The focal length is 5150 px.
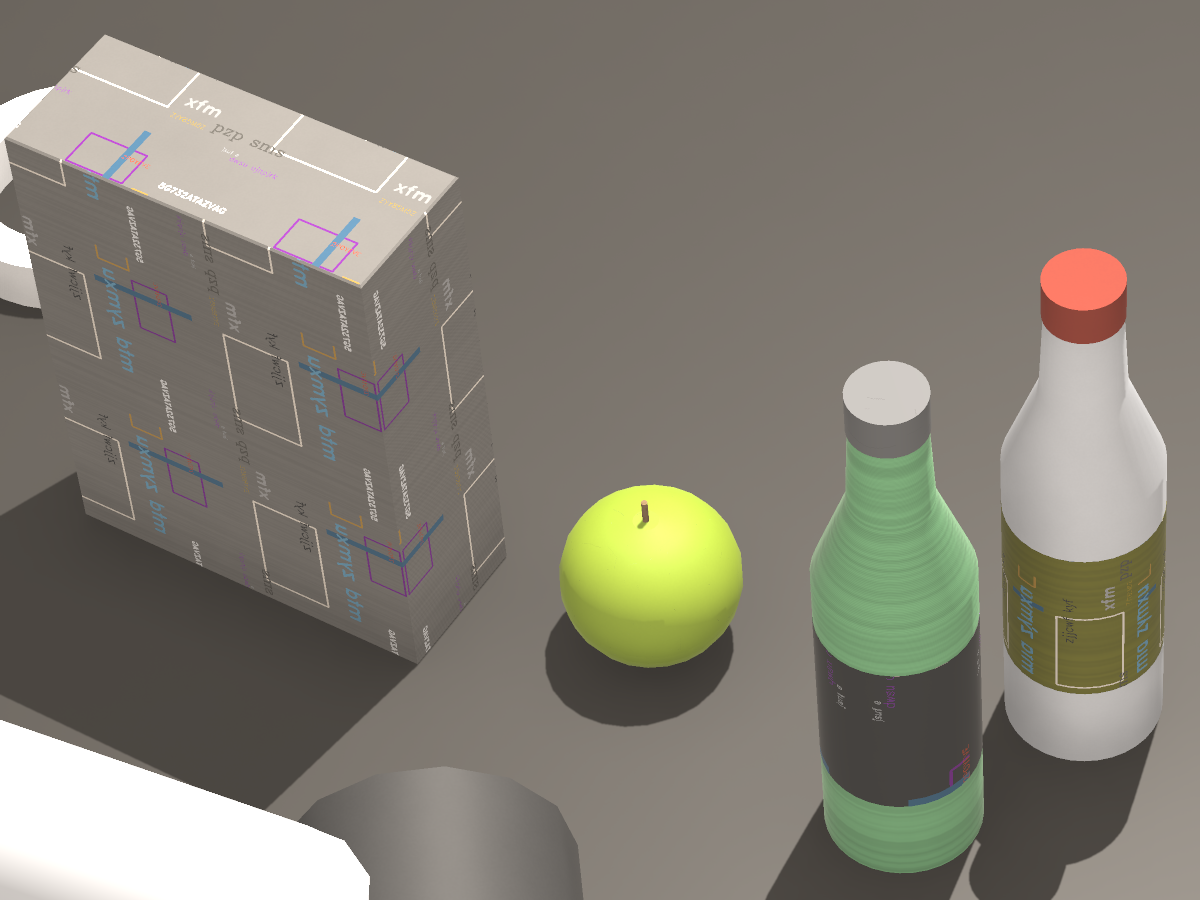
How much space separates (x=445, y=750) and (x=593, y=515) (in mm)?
106

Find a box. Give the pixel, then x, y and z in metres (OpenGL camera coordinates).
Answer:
(263,343), at (-0.124, 0.039, -1.899)

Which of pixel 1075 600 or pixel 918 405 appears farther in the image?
pixel 1075 600

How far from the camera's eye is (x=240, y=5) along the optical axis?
2.253 metres

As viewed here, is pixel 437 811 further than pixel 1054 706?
No

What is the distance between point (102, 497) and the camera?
2.042 meters

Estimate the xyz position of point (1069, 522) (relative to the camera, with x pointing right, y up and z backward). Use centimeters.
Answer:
(16.8, -2.6, -184.0)

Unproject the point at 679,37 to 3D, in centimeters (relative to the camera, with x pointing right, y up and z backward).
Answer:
(3.4, 17.8, -222.0)

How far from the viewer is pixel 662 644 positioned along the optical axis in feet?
6.397

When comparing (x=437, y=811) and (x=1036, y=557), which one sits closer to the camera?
(x=437, y=811)

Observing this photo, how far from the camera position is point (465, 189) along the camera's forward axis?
216.7 cm

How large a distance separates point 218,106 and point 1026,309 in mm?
376

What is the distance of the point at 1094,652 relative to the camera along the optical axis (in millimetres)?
1893

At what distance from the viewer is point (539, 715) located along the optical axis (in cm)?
197.3

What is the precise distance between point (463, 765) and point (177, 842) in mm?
629

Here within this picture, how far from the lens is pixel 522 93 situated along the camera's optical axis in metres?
2.204

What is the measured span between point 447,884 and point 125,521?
72.8cm

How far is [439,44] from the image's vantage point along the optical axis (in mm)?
2228
